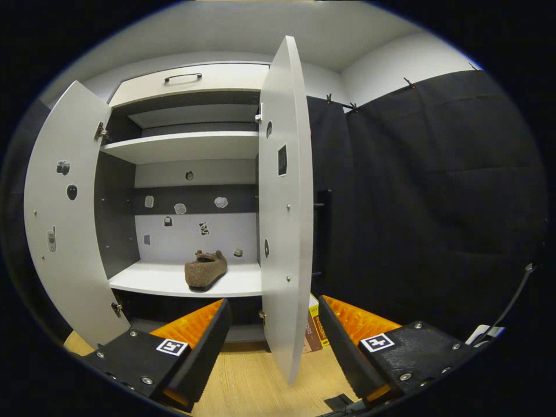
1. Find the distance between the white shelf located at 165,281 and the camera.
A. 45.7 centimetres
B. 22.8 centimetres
A
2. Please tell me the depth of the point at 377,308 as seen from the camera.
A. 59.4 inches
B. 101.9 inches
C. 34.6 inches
C
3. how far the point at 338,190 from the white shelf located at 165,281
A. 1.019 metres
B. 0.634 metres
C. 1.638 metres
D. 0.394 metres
A
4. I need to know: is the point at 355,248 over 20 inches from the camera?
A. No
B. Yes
B
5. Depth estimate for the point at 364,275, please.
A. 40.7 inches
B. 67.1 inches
A
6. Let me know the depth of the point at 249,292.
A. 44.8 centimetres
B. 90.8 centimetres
A
